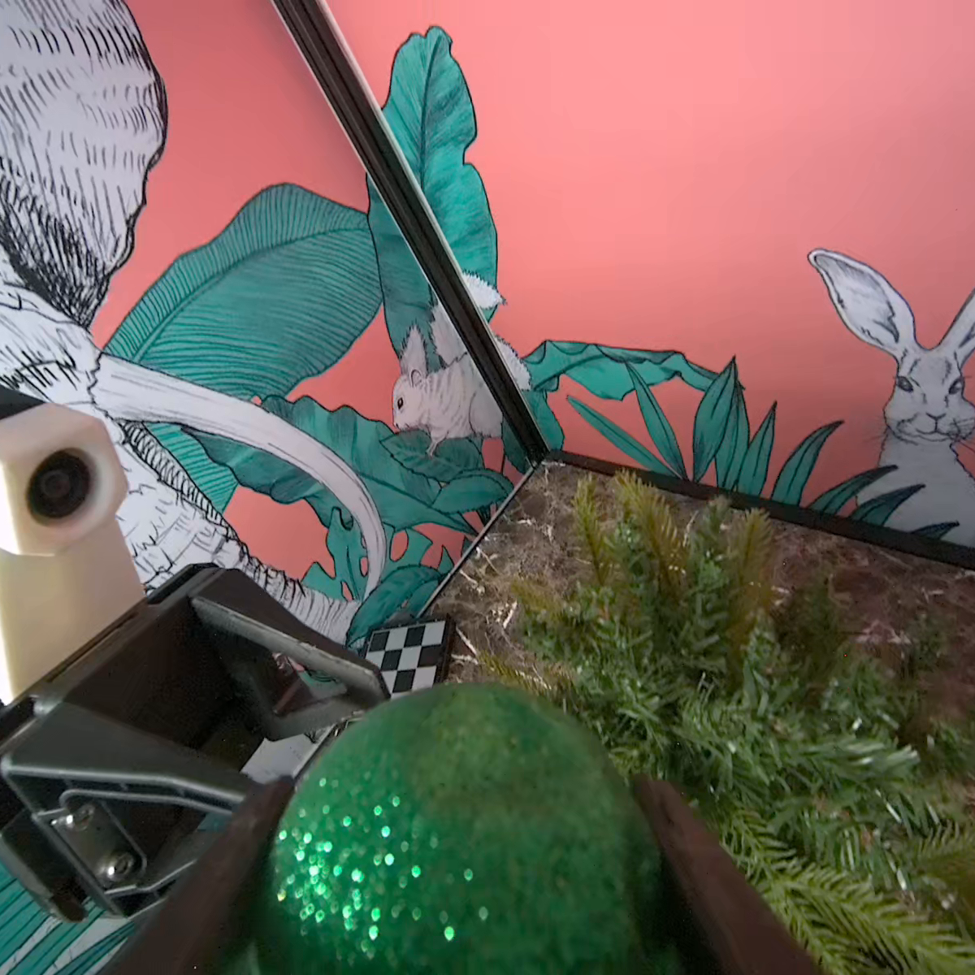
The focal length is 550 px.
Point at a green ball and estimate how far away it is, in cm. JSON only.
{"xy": [467, 851], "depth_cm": 6.6}
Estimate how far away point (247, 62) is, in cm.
58.5
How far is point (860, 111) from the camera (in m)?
0.37
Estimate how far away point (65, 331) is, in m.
0.53
